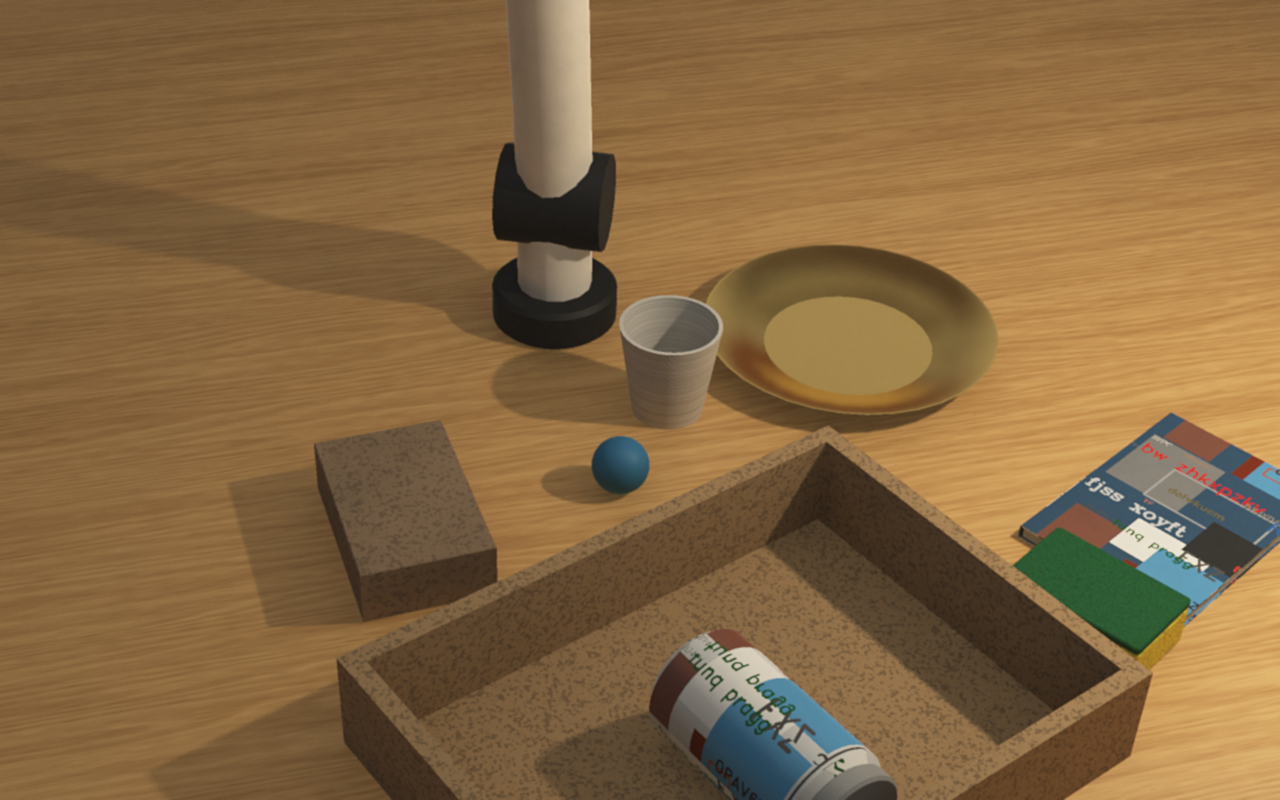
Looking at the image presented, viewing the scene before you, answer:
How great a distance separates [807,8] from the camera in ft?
6.773

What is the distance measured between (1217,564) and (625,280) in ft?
1.811

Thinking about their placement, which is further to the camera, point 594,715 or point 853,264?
point 853,264

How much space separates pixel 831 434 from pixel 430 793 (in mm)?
407

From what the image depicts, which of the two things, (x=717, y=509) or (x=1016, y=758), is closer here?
(x=1016, y=758)

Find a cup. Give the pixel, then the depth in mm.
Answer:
(669, 376), 1432 mm

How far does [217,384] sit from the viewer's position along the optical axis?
4.925ft

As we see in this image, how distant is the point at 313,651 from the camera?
1272 millimetres

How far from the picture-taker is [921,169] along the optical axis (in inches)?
70.84

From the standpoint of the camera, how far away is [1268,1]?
2.114 metres

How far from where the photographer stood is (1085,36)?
2032 mm

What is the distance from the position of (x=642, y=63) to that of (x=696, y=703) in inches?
37.70

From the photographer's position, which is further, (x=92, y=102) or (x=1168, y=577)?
(x=92, y=102)

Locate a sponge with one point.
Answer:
[1108,595]

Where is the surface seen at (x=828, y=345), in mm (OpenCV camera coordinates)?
(154, -44, 1561)

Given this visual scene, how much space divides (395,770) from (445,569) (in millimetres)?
180

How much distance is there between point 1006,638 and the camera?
1.259 metres

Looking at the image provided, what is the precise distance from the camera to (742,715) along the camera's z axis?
1.134 m

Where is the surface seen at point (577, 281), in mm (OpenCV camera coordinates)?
(-50, -95, 1541)
